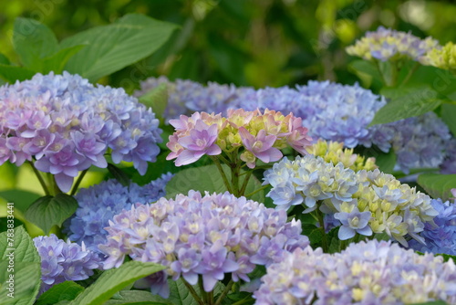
### Range to the flower stem near (323, 231)?
approximately 70.0 cm

### Please tell me the depth of the blue hydrangea bloom near (108, 207) as seen from the camera.
approximately 77.9 cm

